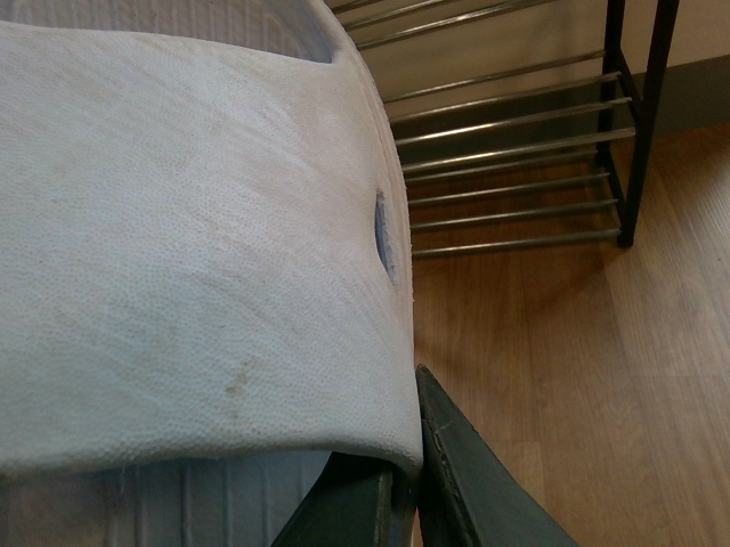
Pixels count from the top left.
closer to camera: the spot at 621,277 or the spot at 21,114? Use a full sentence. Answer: Of the spot at 21,114 and the spot at 621,277, the one nearer the lens is the spot at 21,114.
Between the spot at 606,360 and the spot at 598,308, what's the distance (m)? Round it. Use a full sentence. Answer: The spot at 606,360 and the spot at 598,308 sit about 0.07 m from each other.
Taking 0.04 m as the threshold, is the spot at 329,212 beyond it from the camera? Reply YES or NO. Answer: YES
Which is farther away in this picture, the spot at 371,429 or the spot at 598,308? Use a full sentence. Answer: Between the spot at 371,429 and the spot at 598,308, the greater distance from the camera belongs to the spot at 598,308.
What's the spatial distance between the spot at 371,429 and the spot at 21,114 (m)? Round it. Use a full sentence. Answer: Taking depth into account, the spot at 371,429 and the spot at 21,114 are 0.07 m apart.
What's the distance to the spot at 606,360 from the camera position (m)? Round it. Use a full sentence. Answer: The estimated depth of the spot at 606,360 from the camera is 0.52 m.
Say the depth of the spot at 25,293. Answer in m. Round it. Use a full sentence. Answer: The estimated depth of the spot at 25,293 from the camera is 0.06 m.
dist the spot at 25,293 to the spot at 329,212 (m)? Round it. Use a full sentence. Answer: The distance separating the spot at 25,293 and the spot at 329,212 is roughly 0.04 m.
